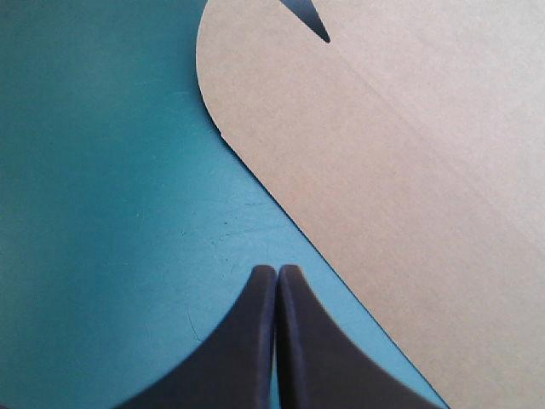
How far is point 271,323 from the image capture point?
9.1 cm

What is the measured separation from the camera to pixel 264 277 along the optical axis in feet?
0.357

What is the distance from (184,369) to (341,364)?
26 mm

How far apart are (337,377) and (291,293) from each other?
0.032m

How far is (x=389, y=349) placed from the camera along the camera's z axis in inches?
10.06

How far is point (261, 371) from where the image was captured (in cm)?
7.0

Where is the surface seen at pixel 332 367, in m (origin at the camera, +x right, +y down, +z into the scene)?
(0.010, 0.031, 0.071)

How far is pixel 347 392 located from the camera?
0.063 m

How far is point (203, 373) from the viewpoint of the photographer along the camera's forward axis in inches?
2.69

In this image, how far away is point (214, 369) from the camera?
2.74 inches

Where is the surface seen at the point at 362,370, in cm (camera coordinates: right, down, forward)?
(1.5, 3.1, 7.1)

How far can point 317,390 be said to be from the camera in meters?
0.064

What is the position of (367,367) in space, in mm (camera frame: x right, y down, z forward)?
(16, 31, 72)

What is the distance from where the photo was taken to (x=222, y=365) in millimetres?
71

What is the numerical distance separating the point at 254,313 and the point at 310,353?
18 millimetres
